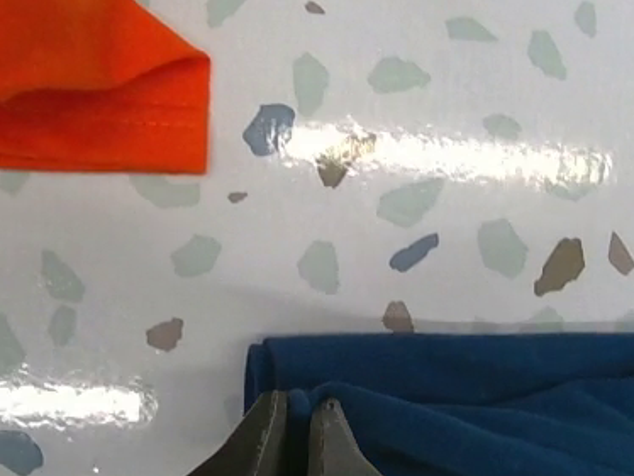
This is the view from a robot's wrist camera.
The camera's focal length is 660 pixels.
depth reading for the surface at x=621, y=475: 17.7 cm
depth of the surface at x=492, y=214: 19.4 cm
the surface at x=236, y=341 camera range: 18.7 cm
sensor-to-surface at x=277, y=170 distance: 18.6 cm
